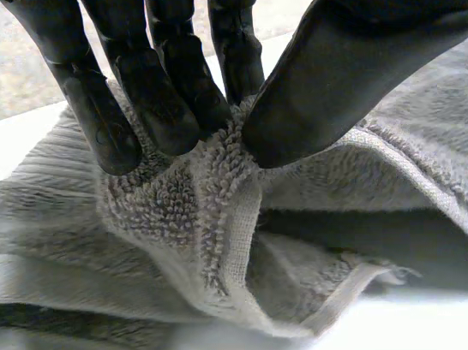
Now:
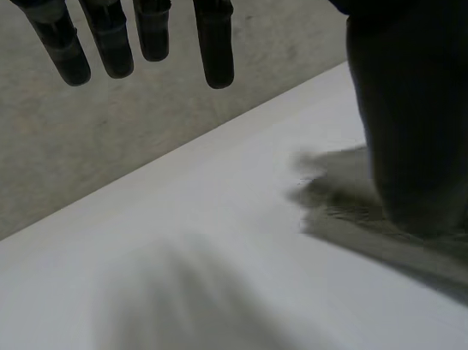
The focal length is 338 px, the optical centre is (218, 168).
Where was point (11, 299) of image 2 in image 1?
out of view
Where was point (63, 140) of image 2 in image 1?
[6, 58]
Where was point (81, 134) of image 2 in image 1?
[25, 55]
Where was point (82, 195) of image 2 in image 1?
[20, 112]
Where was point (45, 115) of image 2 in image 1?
out of view
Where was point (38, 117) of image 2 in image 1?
out of view
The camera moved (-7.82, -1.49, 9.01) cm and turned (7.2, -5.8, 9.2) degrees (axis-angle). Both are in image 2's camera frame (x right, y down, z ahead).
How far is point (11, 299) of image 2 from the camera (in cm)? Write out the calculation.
Match in image 1: out of view, so can't triangulate
Depth: about 36.3 cm
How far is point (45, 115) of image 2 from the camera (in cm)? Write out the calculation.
Match in image 1: out of view, so can't triangulate
Depth: about 53.1 cm
